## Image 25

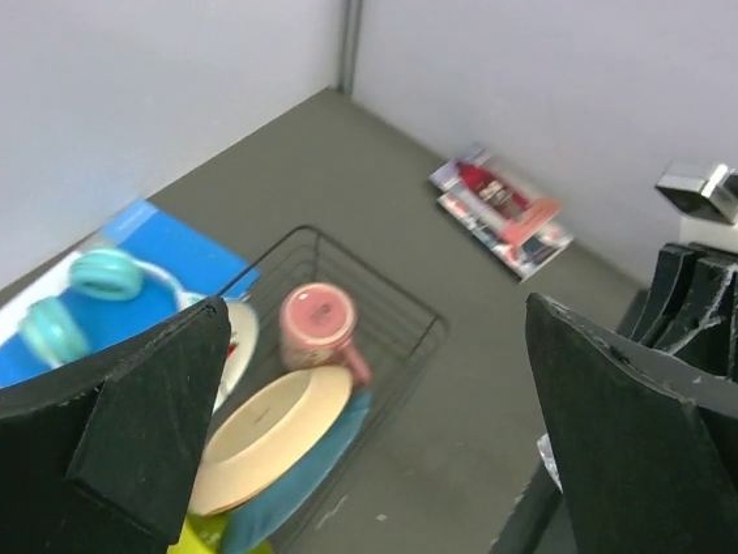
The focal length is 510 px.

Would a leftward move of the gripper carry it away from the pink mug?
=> nope
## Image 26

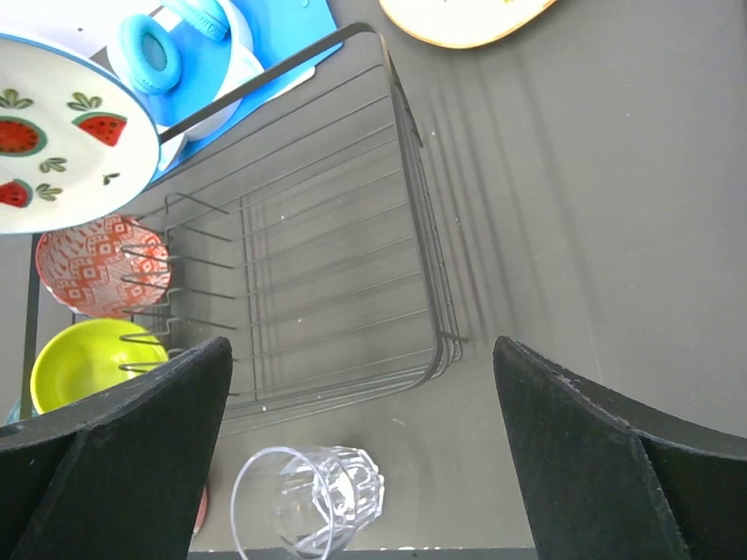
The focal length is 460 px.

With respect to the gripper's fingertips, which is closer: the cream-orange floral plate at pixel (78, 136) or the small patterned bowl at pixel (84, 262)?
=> the cream-orange floral plate
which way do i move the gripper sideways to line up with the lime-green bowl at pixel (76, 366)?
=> left
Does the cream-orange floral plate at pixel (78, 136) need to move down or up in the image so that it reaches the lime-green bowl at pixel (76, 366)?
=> down
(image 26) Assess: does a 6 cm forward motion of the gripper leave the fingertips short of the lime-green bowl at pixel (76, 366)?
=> yep
